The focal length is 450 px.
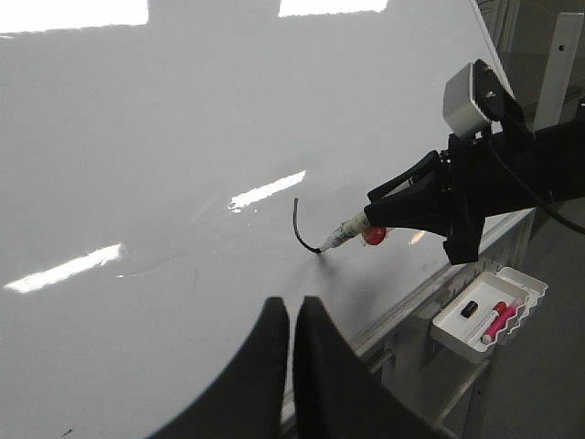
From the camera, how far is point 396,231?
53.8 centimetres

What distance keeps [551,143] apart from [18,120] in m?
0.367

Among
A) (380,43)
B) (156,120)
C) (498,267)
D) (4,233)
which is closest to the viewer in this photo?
(4,233)

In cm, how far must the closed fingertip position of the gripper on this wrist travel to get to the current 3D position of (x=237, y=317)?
27.6

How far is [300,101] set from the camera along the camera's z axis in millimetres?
479

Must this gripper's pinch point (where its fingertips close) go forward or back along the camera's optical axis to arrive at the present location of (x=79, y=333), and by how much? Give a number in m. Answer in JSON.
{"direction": "forward", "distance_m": 0.187}

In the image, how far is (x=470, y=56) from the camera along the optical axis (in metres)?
0.745

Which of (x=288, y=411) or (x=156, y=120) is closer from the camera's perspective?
(x=288, y=411)

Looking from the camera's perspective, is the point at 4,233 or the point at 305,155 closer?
the point at 4,233

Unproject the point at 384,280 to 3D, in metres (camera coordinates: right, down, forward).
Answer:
(0.102, 0.089, 0.507)

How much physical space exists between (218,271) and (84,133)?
148 mm

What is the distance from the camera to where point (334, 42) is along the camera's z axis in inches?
20.86

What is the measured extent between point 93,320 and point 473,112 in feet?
0.955

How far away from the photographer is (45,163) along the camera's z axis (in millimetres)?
311

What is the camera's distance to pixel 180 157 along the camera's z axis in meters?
0.377

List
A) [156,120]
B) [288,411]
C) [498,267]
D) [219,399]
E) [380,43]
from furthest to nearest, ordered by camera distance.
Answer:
[498,267], [380,43], [156,120], [288,411], [219,399]

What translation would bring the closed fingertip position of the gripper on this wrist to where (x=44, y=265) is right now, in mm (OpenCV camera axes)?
(-163, 9, 182)

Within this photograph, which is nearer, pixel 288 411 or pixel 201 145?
pixel 288 411

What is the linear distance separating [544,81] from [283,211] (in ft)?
2.003

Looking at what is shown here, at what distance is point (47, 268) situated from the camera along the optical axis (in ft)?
0.982

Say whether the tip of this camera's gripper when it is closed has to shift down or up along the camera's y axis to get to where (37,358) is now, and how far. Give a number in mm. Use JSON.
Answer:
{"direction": "down", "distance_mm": 66}

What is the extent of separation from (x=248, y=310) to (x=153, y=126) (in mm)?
173

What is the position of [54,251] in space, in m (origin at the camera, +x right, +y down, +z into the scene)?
(-0.160, 0.033, 0.304)

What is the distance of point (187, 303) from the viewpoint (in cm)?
35.6

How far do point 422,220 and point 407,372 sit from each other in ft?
1.276

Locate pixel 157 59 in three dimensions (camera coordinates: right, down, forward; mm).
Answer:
(-114, -118, 380)

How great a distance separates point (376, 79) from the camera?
0.569 metres
